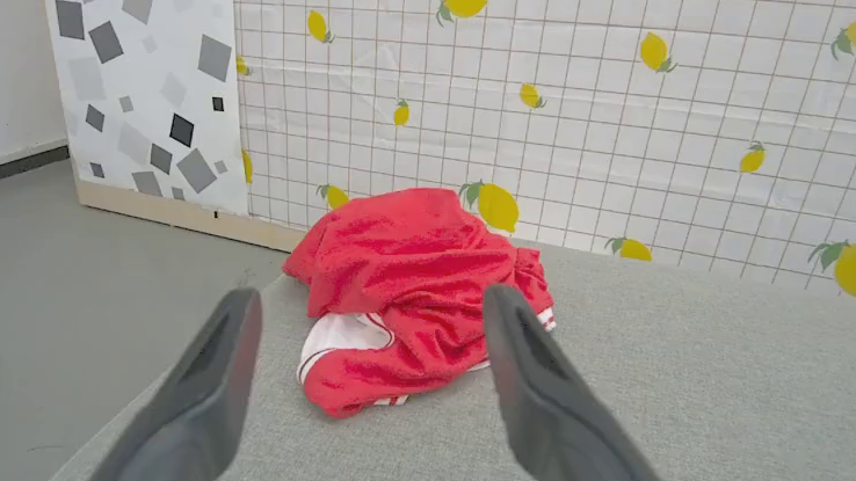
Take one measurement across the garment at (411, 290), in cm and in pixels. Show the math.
Physical size ≈ 17.6 cm
Opposite edges: (321, 317), (539, 254)
Size in pixels = √((539 - 321)² + (317 - 254)²) = 227 px
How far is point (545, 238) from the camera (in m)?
1.042
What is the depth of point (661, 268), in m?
0.514
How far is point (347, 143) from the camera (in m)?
1.142
